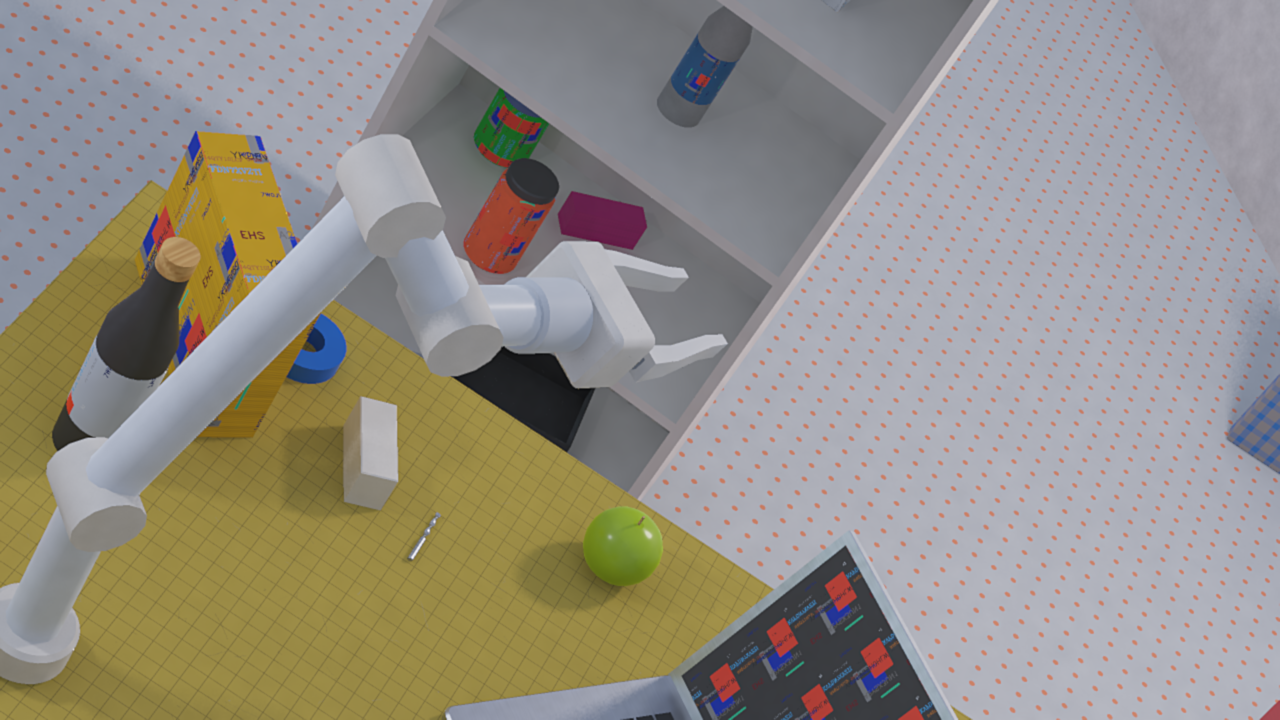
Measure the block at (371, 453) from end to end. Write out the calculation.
True size: about 9.3 cm
Edge pixels: (371, 399), (371, 507)
Size in pixels = 507 - 399 = 108 px
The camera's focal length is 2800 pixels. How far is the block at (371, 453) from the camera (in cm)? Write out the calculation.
Depth = focal length * true size / size in pixels = 2800 * 9.3 / 108 = 241.1 cm
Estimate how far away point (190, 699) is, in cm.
212.4
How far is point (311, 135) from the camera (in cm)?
403.5
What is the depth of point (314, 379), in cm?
239.5
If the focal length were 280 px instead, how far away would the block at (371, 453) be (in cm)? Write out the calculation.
Depth = focal length * true size / size in pixels = 280 * 9.3 / 108 = 24.1 cm
